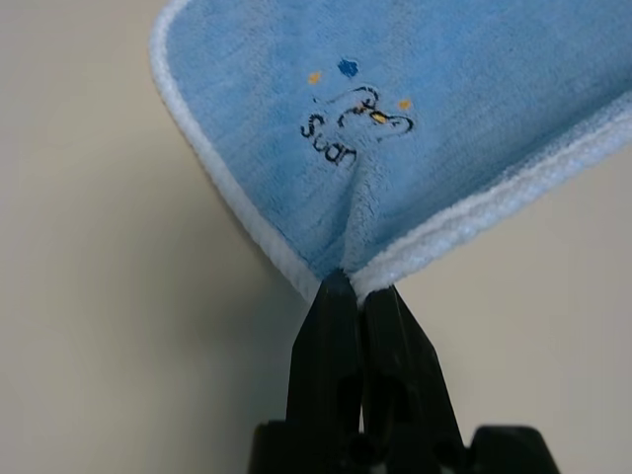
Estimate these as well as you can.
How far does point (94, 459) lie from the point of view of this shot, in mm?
163 mm.
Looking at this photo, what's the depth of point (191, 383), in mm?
174 mm.
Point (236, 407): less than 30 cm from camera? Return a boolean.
True
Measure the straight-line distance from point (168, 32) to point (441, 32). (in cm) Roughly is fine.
13 cm.
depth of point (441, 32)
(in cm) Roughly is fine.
18 cm.
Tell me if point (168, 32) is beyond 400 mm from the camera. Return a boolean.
False
